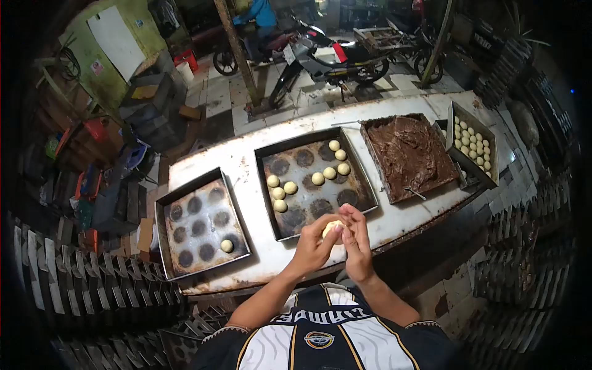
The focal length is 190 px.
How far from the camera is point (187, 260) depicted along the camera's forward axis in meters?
0.693

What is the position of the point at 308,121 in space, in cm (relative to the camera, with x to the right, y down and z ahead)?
(6.4, -33.3, 94.5)

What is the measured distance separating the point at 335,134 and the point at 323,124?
90 millimetres

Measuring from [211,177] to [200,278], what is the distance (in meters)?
0.478

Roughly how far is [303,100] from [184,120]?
5.806ft

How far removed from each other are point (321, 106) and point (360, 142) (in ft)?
5.748

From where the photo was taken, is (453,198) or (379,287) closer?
(379,287)

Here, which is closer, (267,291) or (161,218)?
(267,291)

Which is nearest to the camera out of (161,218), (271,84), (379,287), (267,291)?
(379,287)

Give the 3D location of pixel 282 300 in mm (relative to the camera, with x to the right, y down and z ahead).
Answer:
(-31, 255, 367)

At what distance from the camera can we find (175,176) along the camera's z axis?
897 millimetres

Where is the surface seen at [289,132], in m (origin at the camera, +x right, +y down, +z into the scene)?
(-0.033, -0.269, 0.926)

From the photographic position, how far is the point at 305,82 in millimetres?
2278

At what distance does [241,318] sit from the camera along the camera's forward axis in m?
0.346

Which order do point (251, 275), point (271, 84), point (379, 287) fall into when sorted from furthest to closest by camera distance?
point (271, 84)
point (251, 275)
point (379, 287)

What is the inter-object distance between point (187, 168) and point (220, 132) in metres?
1.565

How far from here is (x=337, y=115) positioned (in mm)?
949

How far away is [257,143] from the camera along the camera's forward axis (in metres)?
0.918

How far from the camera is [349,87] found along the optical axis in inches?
95.56

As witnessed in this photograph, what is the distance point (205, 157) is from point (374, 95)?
256.2cm

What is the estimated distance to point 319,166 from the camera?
83.6 cm

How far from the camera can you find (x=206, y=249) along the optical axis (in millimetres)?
730

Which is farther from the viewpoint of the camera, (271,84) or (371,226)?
(271,84)
